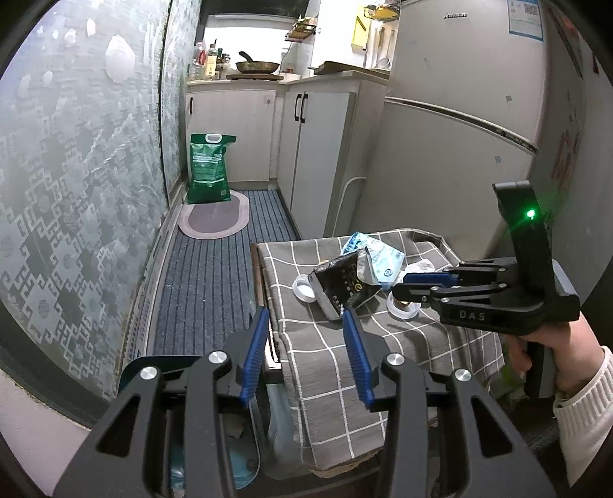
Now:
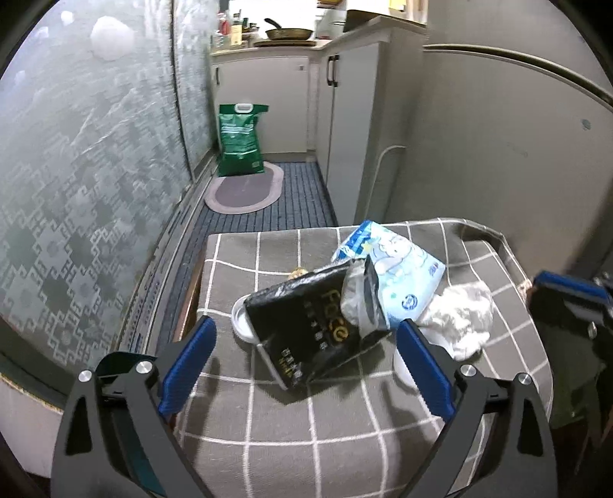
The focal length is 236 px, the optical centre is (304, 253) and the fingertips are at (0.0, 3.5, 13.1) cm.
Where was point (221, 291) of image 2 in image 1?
[281, 275]
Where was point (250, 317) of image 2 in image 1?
[318, 278]
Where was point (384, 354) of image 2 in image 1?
[379, 303]
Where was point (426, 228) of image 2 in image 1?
[390, 235]
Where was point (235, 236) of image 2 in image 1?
[277, 245]
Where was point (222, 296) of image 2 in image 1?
[283, 278]
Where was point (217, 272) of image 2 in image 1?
[275, 264]
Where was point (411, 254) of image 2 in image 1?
[384, 249]
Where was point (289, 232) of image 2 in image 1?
[310, 241]
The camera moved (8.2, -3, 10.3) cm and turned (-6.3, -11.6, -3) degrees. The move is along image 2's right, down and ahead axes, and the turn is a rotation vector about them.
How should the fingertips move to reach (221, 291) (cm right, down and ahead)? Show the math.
In image 1: (281, 275)
Lens distortion: small
Without the rotation = (281, 275) rotated by (6.3, 11.6, 3) degrees = (329, 249)
Disparity in x = 329 - 221 = 108 px
Pixels from centre = 329 - 304 = 25 px
Depth = (focal length * move right - pixels from centre * move ahead) / disparity = (236 * 8.2 - 25 * 10.3) / 108 = (1935.2 - 257.5) / 108 = 1677.7 / 108 = 15.5 cm
Right of the camera ≈ -5.8 cm
Down from the camera ≈ 2.6 cm
From the fingertips = (right, down, depth) - fingertips = (-5.8, 2.6, 15.5) - (0.0, 3.5, 13.1) = (-5.8, -0.9, 2.4) cm
Between the fingers? no
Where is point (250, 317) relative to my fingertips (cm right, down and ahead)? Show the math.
In image 1: (318, 278)
Lens distortion: small
Without the rotation = (318, 278) rotated by (6.3, 11.6, 3) degrees = (366, 254)
Disparity in x = 366 - 250 = 116 px
Pixels from centre = 366 - 304 = 62 px
Depth = (focal length * move right - pixels from centre * move ahead) / disparity = (236 * 8.2 - 62 * 10.3) / 116 = (1935.2 - 638.6) / 116 = 1296.6 / 116 = 11.2 cm
Right of the camera ≈ -2.7 cm
Down from the camera ≈ 3.2 cm
From the fingertips = (right, down, depth) - fingertips = (-2.7, 3.2, 11.2) - (0.0, 3.5, 13.1) = (-2.7, -0.3, -1.9) cm
Between the fingers? maybe
